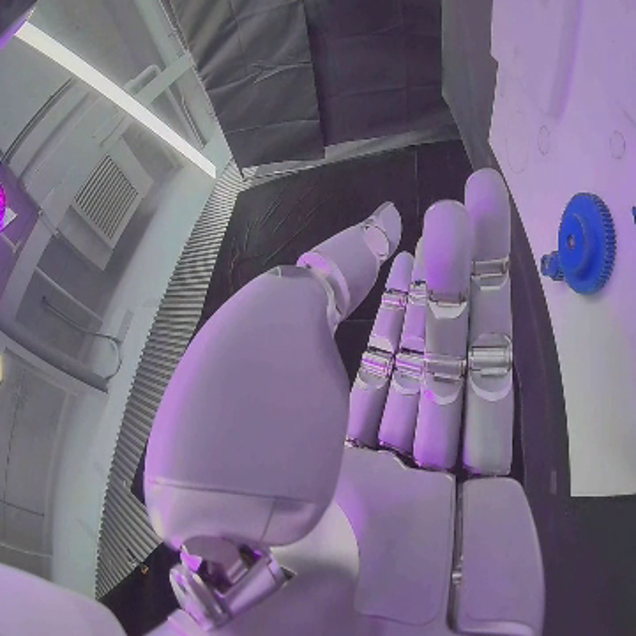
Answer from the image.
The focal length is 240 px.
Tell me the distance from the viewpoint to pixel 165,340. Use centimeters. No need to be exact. That's 141 centimeters.
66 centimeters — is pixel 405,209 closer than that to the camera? nope
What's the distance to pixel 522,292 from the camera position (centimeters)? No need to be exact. The depth is 24 centimeters.
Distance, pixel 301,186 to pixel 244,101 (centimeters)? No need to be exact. roughly 51 centimeters
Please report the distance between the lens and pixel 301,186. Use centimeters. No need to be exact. Somewhere near 131 centimeters.
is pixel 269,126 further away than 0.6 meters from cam yep
